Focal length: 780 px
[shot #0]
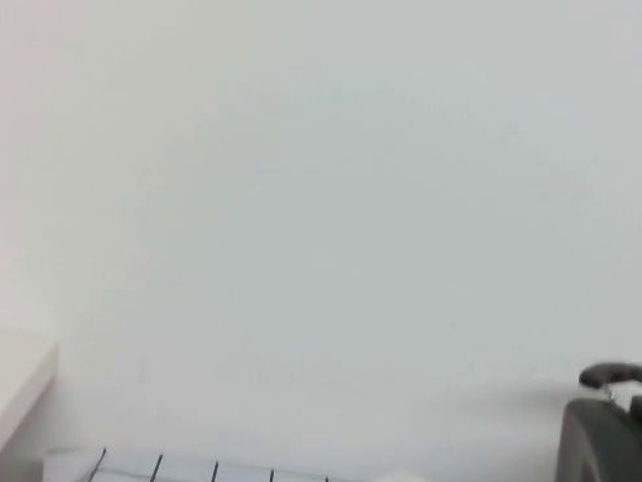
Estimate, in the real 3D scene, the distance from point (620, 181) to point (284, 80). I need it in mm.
293
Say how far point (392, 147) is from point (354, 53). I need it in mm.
82
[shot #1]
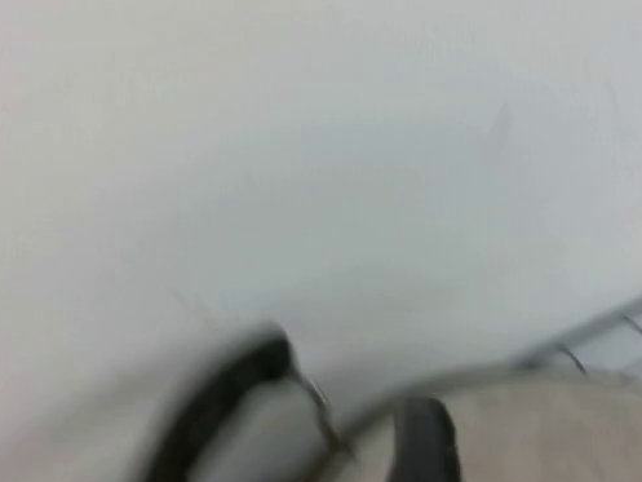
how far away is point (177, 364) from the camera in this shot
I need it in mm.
359
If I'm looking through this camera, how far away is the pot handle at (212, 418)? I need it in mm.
272
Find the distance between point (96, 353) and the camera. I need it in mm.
330
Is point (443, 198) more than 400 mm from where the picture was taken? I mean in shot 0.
Yep.
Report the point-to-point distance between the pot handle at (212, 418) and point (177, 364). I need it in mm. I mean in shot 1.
91
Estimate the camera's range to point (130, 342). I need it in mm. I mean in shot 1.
335
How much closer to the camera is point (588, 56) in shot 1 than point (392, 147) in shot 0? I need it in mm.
305
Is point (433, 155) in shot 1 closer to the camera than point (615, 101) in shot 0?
Yep.
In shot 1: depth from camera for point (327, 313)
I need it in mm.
376
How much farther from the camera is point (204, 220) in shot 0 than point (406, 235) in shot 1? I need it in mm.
297
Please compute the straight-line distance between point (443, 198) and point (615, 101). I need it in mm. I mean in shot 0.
157
